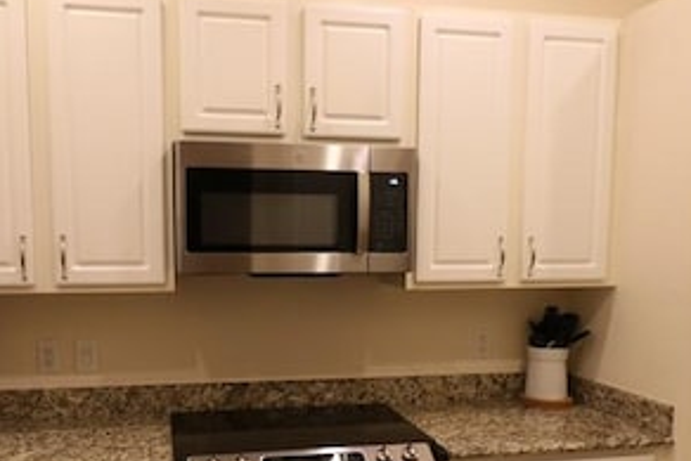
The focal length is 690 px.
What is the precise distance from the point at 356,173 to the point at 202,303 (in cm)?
77

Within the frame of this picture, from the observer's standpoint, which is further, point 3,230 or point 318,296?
point 318,296

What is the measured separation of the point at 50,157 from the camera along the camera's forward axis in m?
2.09

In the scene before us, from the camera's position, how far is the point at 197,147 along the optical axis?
2095 mm

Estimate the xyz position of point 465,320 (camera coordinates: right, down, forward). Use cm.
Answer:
(47, 37, 279)

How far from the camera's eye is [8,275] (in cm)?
204

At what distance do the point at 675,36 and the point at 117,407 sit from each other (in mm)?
2237

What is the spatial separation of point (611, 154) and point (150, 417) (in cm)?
189

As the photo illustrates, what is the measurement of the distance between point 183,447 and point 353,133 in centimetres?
115

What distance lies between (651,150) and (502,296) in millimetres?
758

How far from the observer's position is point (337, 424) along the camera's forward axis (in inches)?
90.3

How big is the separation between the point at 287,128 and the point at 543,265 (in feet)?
3.35

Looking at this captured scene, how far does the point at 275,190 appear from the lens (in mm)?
2170

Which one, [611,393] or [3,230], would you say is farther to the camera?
[611,393]

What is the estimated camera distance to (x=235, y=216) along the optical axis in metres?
2.14

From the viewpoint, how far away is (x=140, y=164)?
215 cm

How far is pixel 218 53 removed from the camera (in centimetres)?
223

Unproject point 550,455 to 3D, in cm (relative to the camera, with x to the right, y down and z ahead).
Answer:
(65, 72, 218)

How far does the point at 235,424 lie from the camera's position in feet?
7.47

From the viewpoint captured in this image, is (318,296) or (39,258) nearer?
(39,258)

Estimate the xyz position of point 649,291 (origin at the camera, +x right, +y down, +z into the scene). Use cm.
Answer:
(102, 22, 241)
